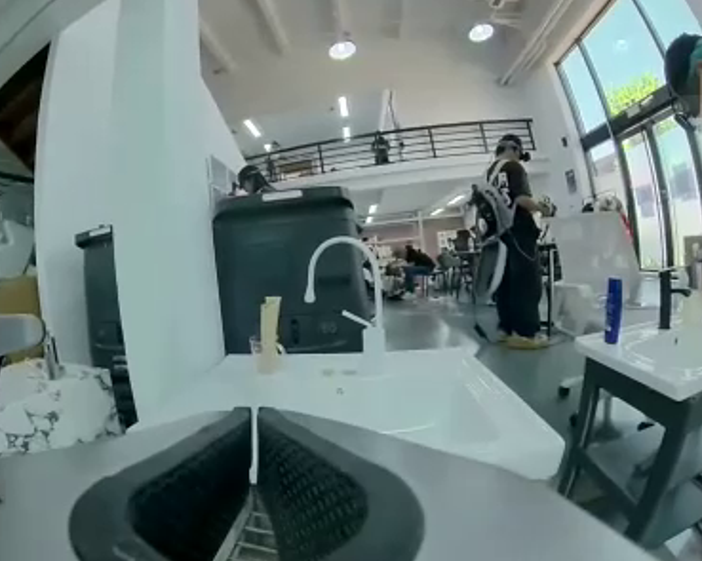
Find the depth of the curved tap seen at (x=375, y=337). In cm, please. Estimated at 74.7 cm.
Please report the distance between the lens and the point seen at (x=273, y=320). In cm, please. The depth is 73.6 cm.
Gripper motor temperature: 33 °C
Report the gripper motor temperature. 33 °C
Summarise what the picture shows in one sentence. A wide-angle view from a gripper shows a white sink in a large, bright indoor space with people working in the background.
How much distance separates the camera from the surface at (x=474, y=154) (cm)? Somewhere near 556.6 cm.
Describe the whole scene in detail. A white sink with a curved white tap stands in front of the gripper, with a clear cup holding tan items on its left edge and a large dark bin behind it. To the right, a person wearing a backpack and a cap stands near a second sink with a black tap and a blue bottle. The room is a tall, open space with a railed balcony, large windows and more people in the background.
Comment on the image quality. Bright, slightly soft, with wide-angle distortion
How far apart are the surface at (x=59, y=90) and the point seen at (x=273, y=320) in real space, point to point (cm)? About 175.2 cm apart.
